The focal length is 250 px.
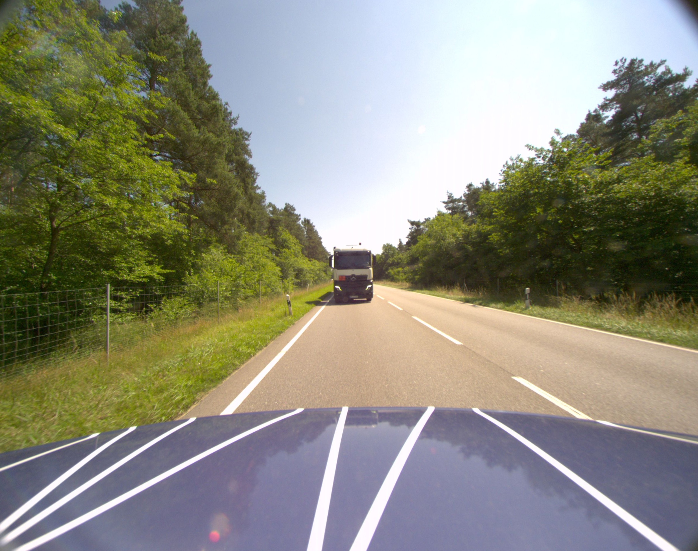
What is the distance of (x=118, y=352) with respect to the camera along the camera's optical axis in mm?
7005

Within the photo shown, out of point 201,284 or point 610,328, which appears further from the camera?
point 201,284

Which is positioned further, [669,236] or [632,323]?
[669,236]

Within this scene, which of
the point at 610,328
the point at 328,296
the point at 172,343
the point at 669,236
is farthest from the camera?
the point at 328,296

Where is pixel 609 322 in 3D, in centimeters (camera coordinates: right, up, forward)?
(858, -155, 846)

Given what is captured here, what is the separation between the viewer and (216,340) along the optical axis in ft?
23.5

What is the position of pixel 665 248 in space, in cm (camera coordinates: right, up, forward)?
(1218, 105, 998)

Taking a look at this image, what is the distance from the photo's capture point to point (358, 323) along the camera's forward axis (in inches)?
367

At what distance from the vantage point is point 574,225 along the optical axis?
15.4 metres

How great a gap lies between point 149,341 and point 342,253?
10.4 m

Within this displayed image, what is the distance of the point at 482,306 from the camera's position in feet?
42.2

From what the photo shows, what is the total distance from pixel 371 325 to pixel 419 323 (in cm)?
167

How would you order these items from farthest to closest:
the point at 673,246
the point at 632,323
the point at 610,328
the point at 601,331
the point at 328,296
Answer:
the point at 328,296 > the point at 673,246 > the point at 632,323 > the point at 610,328 > the point at 601,331

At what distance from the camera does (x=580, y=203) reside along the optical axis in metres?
13.0

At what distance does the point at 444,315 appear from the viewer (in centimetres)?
1059

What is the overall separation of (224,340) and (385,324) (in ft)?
16.9

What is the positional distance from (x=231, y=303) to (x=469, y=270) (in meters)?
21.4

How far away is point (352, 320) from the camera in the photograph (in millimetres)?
9848

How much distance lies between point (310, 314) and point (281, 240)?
1249 inches

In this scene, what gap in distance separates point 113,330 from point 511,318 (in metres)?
13.6

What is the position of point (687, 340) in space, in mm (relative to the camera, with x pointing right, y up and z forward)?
(7563, -1466, 5760)

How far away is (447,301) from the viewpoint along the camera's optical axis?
1642cm

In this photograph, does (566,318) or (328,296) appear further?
(328,296)
